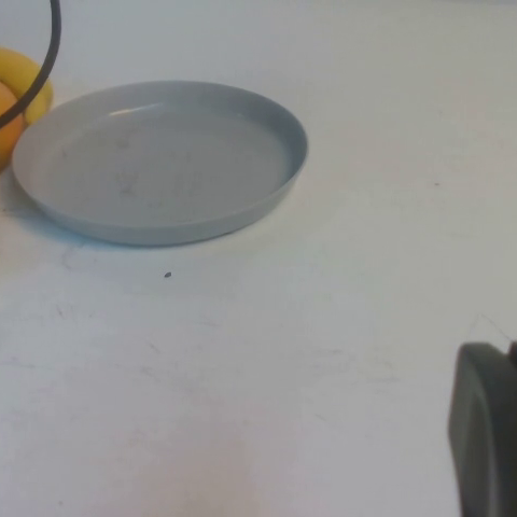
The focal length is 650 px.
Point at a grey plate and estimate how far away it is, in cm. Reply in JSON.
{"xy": [251, 200], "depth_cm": 42.5}
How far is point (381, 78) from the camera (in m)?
0.584
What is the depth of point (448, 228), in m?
0.410
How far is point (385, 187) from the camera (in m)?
0.446
